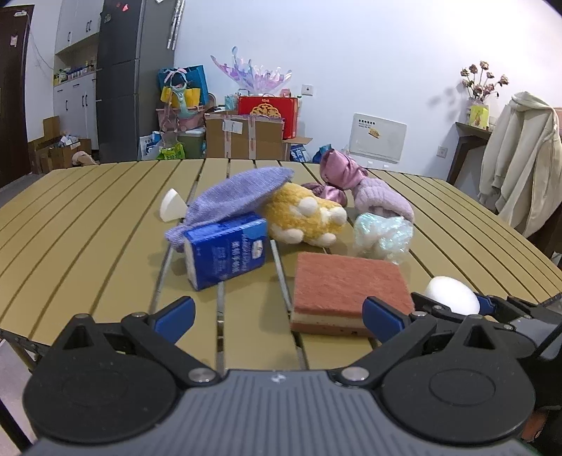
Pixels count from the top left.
The estimated depth of the surface at column 437, row 111 from the camera is 65 inches.
When the surface at column 251, row 359 and the surface at column 499, row 200 are compared by distance to the camera, the closer is the surface at column 251, row 359.
Measured point to point, the surface at column 437, row 111 and the surface at column 499, row 200 are 49 inches apart.
